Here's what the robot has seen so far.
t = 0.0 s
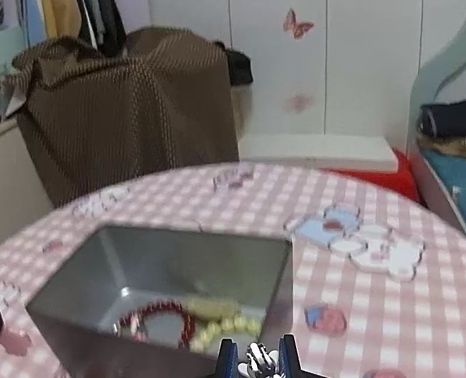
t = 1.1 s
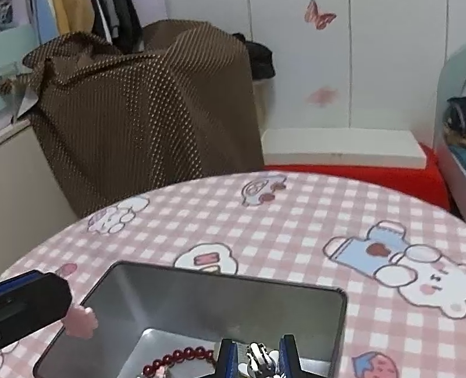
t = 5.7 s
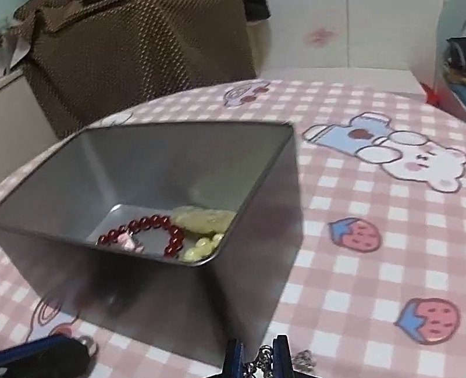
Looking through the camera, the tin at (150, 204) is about 0.24 metres away.
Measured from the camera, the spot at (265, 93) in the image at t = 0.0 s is 1.57 metres away.
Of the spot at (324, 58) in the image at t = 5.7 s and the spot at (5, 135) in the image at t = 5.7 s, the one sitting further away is the spot at (324, 58) in the image at t = 5.7 s.
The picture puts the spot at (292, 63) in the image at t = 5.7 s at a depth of 1.51 metres.
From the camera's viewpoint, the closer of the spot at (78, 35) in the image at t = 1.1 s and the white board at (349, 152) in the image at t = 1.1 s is the spot at (78, 35) in the image at t = 1.1 s.
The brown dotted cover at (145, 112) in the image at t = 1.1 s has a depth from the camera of 0.82 metres.
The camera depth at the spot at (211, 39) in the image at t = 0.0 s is 1.50 metres.
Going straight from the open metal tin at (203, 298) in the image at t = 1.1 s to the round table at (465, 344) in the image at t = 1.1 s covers 0.18 metres.
